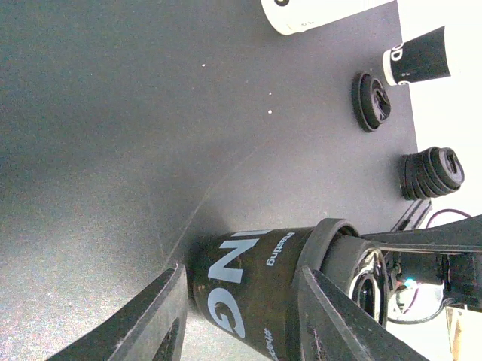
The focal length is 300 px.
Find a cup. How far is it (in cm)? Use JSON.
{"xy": [419, 59], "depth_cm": 47.1}
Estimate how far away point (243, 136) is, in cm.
24.6
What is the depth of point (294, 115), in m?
0.303
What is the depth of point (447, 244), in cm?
13.4
